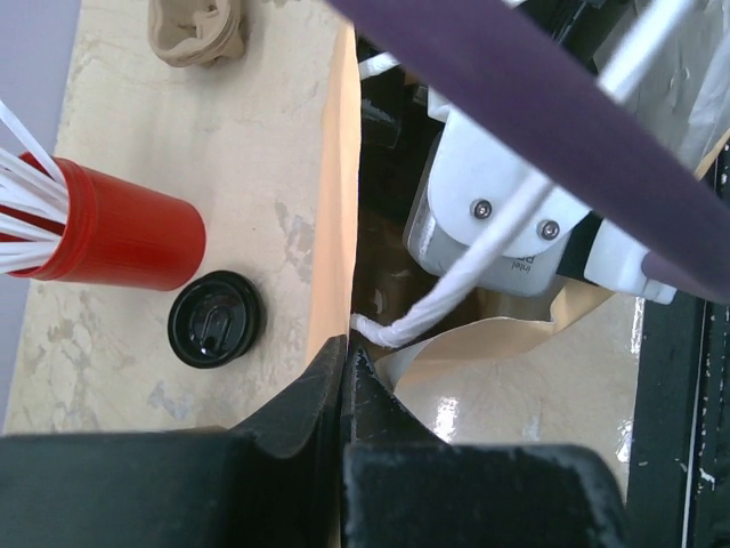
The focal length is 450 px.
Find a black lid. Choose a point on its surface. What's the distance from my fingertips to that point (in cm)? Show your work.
Where the fingertips would meet: at (347, 351), depth ≈ 14.8 cm
Black lid: at (217, 314), depth ≈ 43.7 cm
Forward = object depth − fingertip depth = 43.7 − 14.8 = 28.9 cm
Right of the fingertips ≈ -14.4 cm
Down from the fingertips ≈ 1.2 cm
Distance = √(forward² + right² + down²) = √(28.9² + (-14.4)² + 1.2²) = 32.3 cm
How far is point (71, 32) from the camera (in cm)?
60.1
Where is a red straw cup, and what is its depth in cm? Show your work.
Pixel: (130, 234)
Edge pixels: (100, 283), (135, 185)
Size in pixels = √((135 − 100)² + (283 − 185)²) = 104 px
Actual size ≈ 9.7 cm
Depth = focal length × actual size / size in pixels = 450 × 9.7 / 104 = 42.0 cm
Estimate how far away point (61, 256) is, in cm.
35.1
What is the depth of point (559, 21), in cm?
14.3
